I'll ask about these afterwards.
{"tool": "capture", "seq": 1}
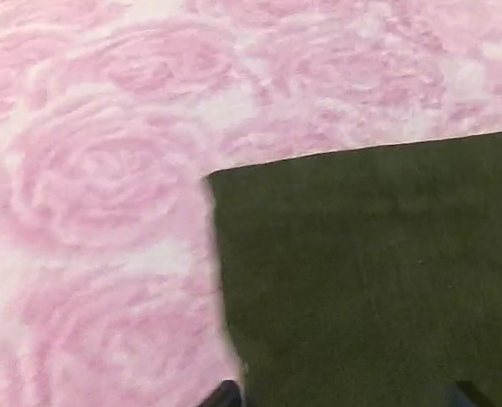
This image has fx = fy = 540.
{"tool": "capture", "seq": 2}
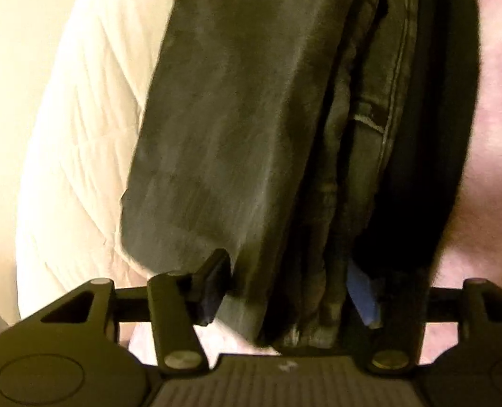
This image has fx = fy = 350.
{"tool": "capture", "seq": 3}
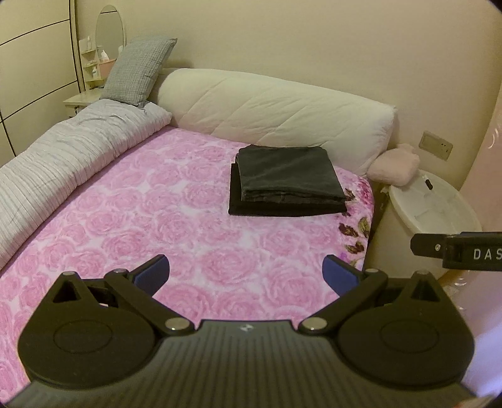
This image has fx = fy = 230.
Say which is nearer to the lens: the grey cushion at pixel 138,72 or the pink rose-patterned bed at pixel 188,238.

I'd say the pink rose-patterned bed.

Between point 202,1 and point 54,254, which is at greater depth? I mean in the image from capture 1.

It would be point 202,1.

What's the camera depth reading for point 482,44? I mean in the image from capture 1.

The depth is 14.7 inches.

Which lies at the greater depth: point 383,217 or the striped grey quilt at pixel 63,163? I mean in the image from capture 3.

Looks like point 383,217.

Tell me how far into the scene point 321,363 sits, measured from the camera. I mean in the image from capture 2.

Roughly 2.5 inches.

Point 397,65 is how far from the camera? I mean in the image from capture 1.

I'd estimate 14.0 inches.

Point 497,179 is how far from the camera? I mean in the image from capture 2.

I'd estimate 4.8 inches.

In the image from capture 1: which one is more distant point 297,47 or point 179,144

point 297,47

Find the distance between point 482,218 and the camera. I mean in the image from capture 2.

About 5.0 inches.

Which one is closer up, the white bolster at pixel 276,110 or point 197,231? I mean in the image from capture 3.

Point 197,231, it seems.

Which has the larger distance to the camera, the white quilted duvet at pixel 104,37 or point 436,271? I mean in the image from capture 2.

The white quilted duvet at pixel 104,37, it's more distant.

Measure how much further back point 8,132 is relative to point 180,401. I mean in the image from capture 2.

Point 8,132 sits 20.5 inches further back.

